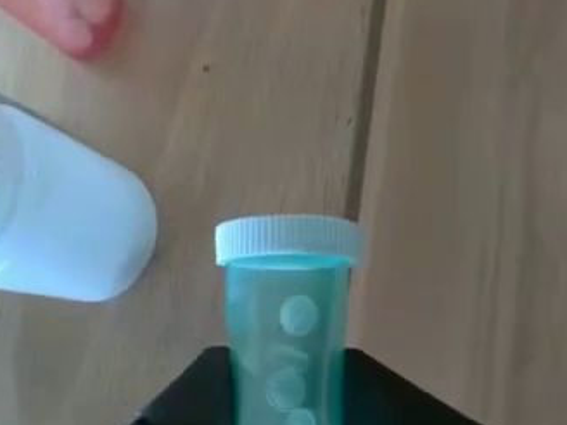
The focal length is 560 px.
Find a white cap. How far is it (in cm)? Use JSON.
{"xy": [305, 237], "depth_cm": 8.9}
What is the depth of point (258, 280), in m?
0.09
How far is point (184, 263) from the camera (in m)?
0.13
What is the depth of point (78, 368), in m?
0.13
